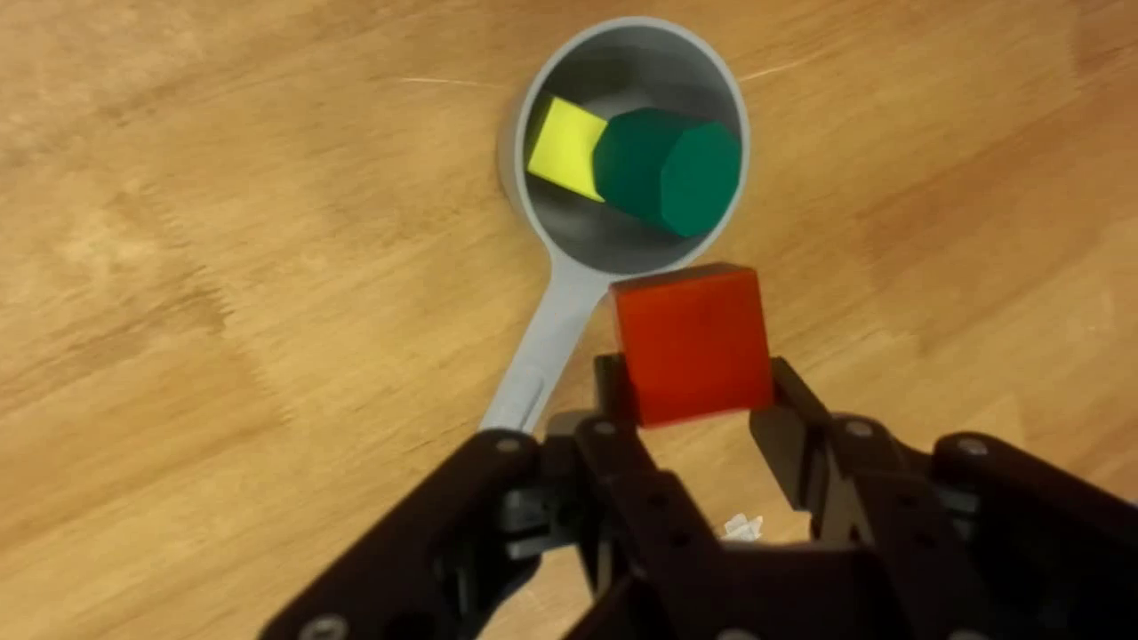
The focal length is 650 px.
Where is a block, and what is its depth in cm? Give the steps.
Location: (693, 347)
Opposite edges: (624, 356), (766, 331)
Span in pixels = sqrt((766 - 624)**2 + (356 - 331)**2) = 144 px
Physical span ~ 3.3 cm
Distance from the camera = focal length * physical span / span in pixels = 650 * 3.3 / 144 = 14.9 cm
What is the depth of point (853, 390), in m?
0.355
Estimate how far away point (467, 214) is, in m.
0.266
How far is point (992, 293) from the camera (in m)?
0.371
